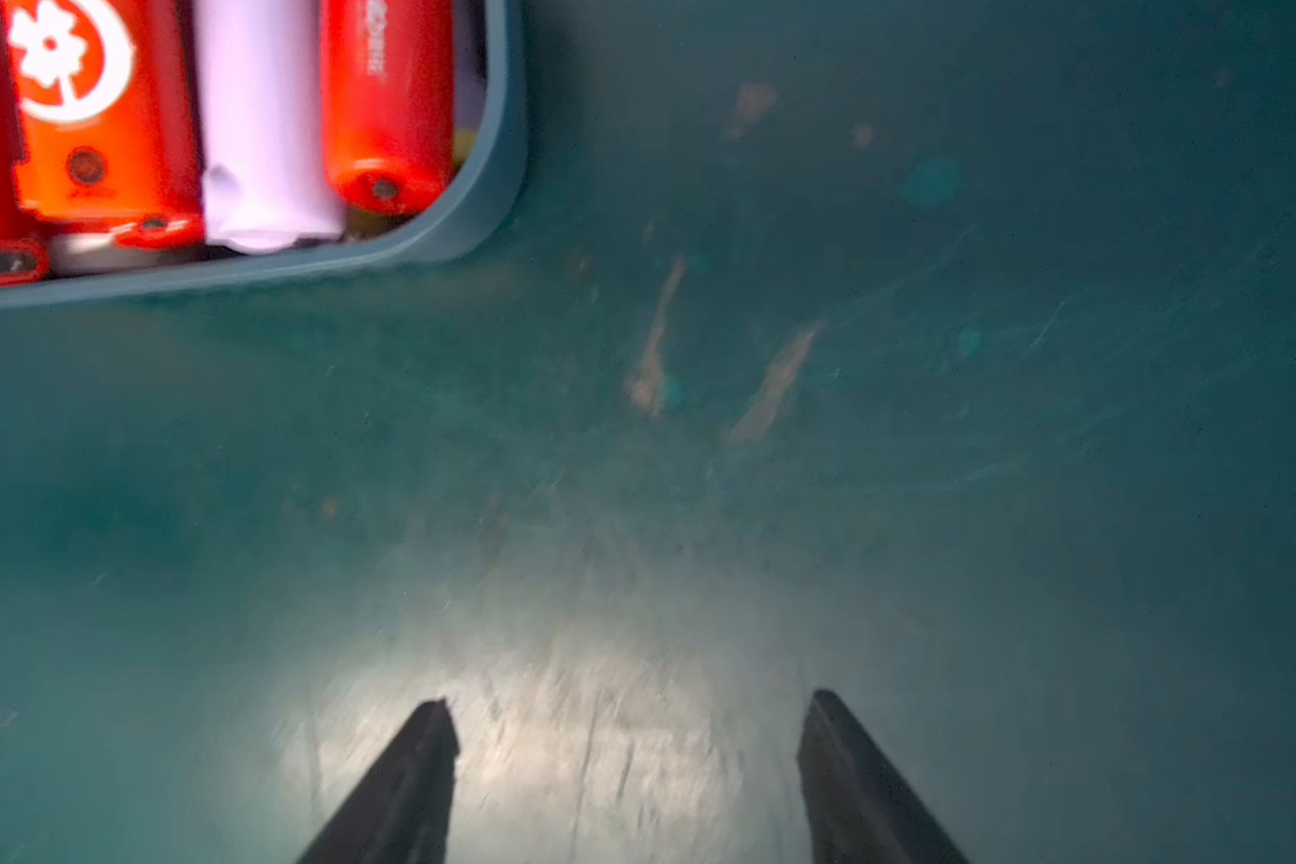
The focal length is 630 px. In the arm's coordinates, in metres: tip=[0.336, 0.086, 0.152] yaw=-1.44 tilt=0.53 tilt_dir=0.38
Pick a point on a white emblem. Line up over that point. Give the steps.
White emblem: pixel (68, 48)
Going straight down, the gripper lands at: (675, 563)
Error right in the image ≈ -0.146 m
Error up in the image ≈ 0.133 m
Image right, in the arm's axes = (cos(yaw), sin(yaw)) = (cos(-1.44), sin(-1.44)) = (0.130, -0.991)
Image up, in the arm's axes = (-sin(yaw), cos(yaw)) = (0.991, 0.130)
Move = error right · image right + error up · image up = -0.146 · (0.130, -0.991) + 0.133 · (0.991, 0.130) = (0.113, 0.162) m
New position = tip + move = (0.336, 0.086) + (0.113, 0.162) = (0.449, 0.248) m
Distance to move = √(0.113² + 0.162²) = 0.198 m
Lined up to begin with (within 0.02 m)? 0.198 ≥ 0.02, so no
